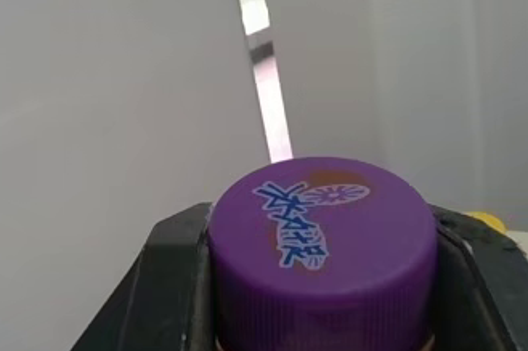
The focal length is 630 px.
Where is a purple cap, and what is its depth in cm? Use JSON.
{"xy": [324, 241], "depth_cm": 8.2}
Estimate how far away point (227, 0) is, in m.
0.930
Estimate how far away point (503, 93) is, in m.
0.957
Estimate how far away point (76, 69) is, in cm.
73.9
